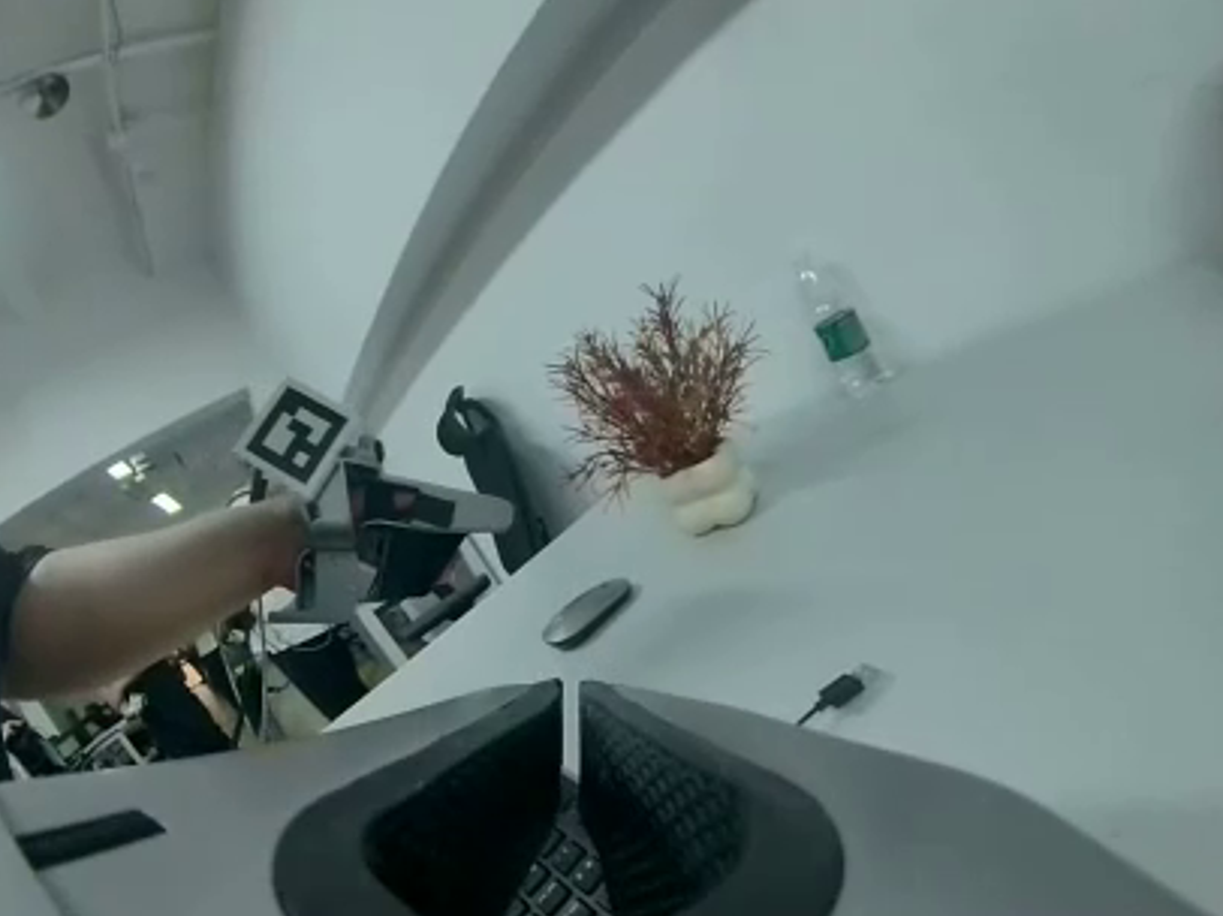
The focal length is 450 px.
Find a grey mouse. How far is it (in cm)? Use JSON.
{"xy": [585, 610], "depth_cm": 45.7}
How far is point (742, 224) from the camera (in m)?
0.631
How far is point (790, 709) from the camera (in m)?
0.220
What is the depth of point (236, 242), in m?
1.911
